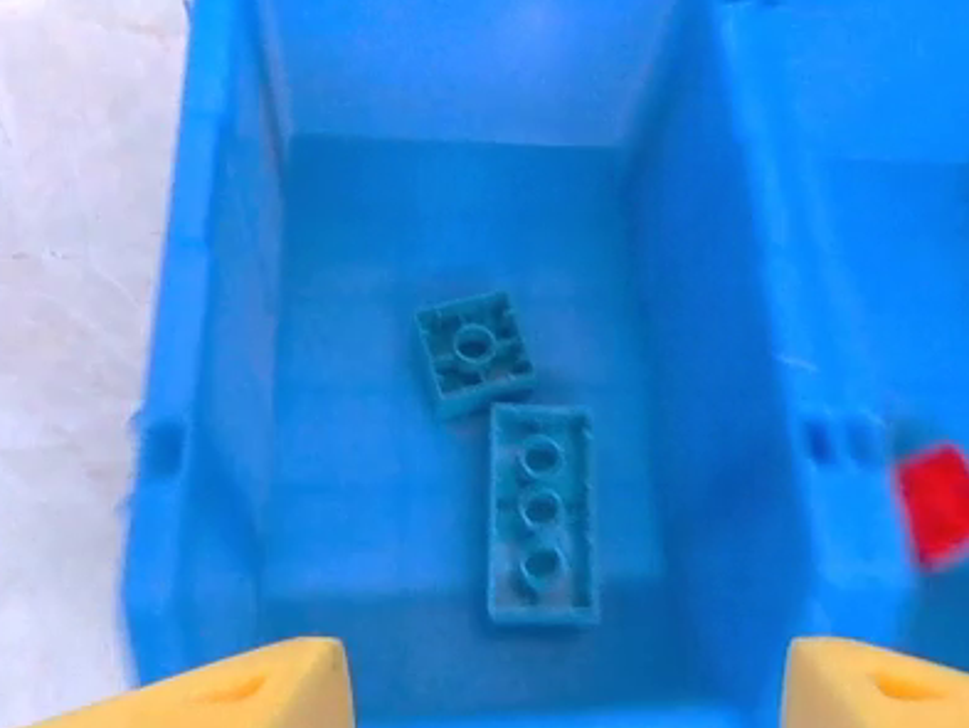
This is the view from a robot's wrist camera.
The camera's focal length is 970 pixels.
If the picture stays fixed, which way must the frame move to put the red lego at pixel (x=950, y=507) in the centre, right or left?
Right.
After a pan to centre the red lego at pixel (x=950, y=507) that stops halfway, on which side of centre does the red lego at pixel (x=950, y=507) remain, right or left?
Right.
